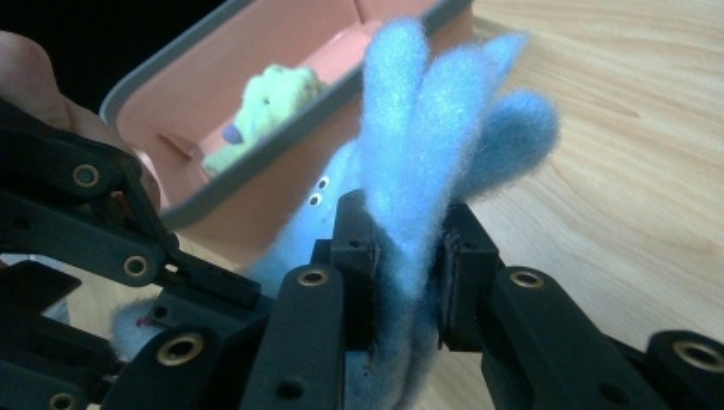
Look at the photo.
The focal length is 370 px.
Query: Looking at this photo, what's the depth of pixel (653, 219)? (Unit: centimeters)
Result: ~20.0cm
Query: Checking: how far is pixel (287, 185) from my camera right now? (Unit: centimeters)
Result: ~24.0cm
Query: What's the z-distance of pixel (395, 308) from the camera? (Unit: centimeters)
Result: ~8.2cm
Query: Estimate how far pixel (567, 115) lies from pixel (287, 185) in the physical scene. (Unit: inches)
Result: ~7.7in
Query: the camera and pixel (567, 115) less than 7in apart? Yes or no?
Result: No
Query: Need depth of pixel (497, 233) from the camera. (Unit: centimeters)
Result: ~22.5cm
